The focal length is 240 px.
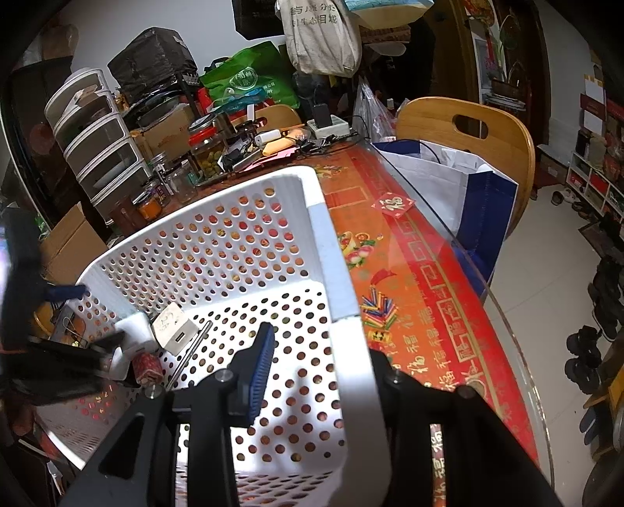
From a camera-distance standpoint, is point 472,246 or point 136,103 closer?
point 472,246

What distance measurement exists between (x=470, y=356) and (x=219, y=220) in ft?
0.799

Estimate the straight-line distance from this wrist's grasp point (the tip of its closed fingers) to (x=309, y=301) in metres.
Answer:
0.102

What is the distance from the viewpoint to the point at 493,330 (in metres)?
0.163

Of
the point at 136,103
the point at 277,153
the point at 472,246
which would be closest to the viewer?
the point at 472,246

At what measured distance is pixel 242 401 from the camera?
6.9 centimetres

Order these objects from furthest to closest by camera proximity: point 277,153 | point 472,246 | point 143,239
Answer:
1. point 277,153
2. point 472,246
3. point 143,239

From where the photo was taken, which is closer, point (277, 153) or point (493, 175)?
point (493, 175)

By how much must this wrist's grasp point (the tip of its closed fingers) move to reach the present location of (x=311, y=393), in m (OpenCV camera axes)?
(0.000, 0.059, 0.037)

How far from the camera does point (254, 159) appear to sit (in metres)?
0.542

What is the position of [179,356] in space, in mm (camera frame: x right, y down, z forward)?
(-140, 95, 221)

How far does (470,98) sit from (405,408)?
2182mm

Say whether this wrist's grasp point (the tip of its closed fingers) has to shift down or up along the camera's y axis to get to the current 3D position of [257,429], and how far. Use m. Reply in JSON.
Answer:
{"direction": "down", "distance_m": 0.090}

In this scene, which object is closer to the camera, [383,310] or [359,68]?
[383,310]

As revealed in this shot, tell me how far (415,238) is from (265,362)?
235 millimetres

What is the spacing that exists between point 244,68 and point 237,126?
44.2cm

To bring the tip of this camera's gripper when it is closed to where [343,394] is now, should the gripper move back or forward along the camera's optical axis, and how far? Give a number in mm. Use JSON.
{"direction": "back", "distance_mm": 67}

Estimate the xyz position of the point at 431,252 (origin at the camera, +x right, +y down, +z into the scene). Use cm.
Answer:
(13.7, -1.8, 24.4)

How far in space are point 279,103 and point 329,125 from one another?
0.494m

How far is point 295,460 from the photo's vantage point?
0.434 feet

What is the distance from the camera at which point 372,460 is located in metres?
0.045

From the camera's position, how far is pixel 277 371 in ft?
0.612

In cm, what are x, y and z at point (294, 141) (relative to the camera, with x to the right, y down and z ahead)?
(-3.7, -32.4, 55.0)

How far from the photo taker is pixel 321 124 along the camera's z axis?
0.568 m

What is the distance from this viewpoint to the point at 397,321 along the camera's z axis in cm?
20.2

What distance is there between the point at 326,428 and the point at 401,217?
26.2cm

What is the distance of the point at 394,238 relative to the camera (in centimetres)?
27.3
